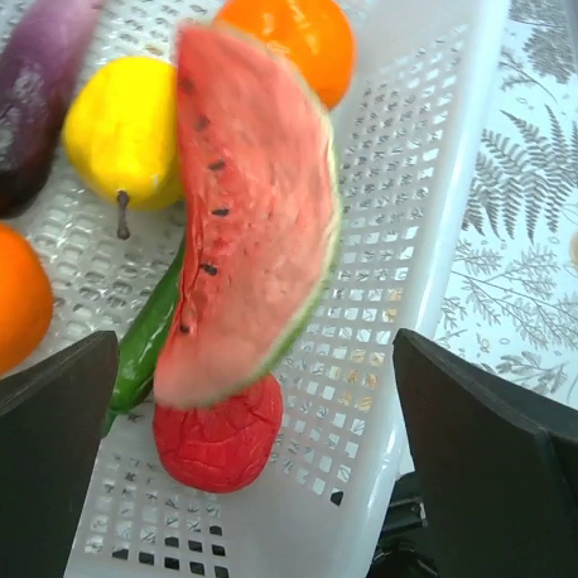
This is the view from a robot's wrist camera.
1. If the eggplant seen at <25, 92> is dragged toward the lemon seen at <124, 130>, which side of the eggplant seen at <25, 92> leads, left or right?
Right
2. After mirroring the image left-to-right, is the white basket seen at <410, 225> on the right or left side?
Left
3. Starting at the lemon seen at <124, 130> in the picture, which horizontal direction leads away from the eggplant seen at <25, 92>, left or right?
Right
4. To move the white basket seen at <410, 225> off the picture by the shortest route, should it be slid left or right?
Right
